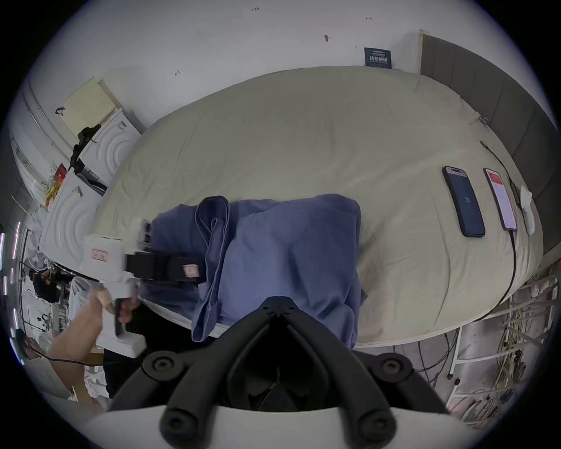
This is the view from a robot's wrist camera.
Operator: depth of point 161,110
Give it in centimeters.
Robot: About 92.7 centimeters from the camera.
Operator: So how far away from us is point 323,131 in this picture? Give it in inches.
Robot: It's about 12.8 inches away.
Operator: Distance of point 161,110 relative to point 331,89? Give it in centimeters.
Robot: Roughly 137.0 centimeters.
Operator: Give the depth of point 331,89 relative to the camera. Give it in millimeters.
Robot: Looks like 418 millimeters.
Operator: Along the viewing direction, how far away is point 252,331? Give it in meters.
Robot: It's 0.066 meters away.
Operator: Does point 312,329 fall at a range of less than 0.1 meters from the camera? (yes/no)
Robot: yes
